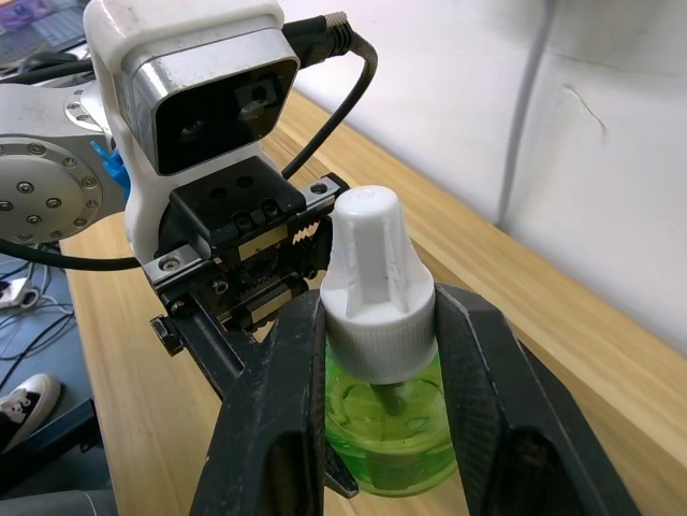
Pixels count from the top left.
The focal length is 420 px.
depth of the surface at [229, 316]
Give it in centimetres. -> 14.3 centimetres
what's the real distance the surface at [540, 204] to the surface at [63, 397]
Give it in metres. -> 1.253 metres
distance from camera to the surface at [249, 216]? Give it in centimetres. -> 13.5 centimetres
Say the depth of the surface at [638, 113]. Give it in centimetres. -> 21.3 centimetres
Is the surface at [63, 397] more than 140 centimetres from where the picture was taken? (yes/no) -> no
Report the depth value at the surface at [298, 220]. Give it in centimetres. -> 14.4 centimetres
